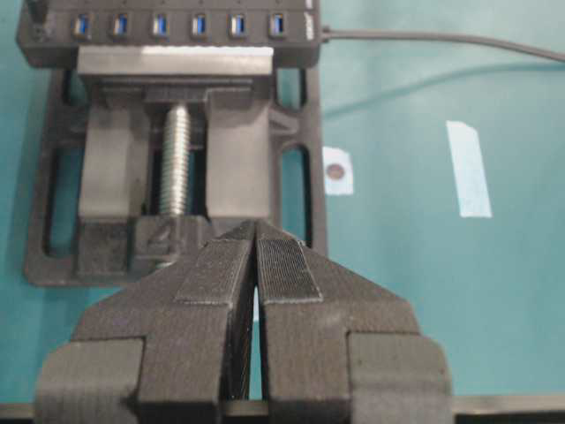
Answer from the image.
Which object has the greater depth, the point at (411, 64) or the point at (553, 323)?
A) the point at (411, 64) B) the point at (553, 323)
=> A) the point at (411, 64)
Tell me which of the point at (452, 143) and the point at (145, 340) sits nearer to the lens.
A) the point at (452, 143) B) the point at (145, 340)
=> B) the point at (145, 340)
Tell me the distance between the camera and the point at (310, 312).
A) 85 millimeters B) 57 millimeters C) 38 millimeters D) 127 millimeters
=> A) 85 millimeters
Please tell me the depth of the point at (215, 79) as seen from the camera.
A) 583 millimeters B) 1168 millimeters C) 291 millimeters
=> C) 291 millimeters
Need depth of the point at (356, 69) from the camera.
A) 117 millimeters B) 205 millimeters C) 627 millimeters D) 358 millimeters
=> D) 358 millimeters
Distance, the point at (310, 312) to the point at (553, 323)?
A) 263 millimeters B) 123 millimeters
=> A) 263 millimeters
Distance from the point at (145, 340) to the point at (215, 79)?
A) 227 millimeters B) 480 millimeters
=> A) 227 millimeters
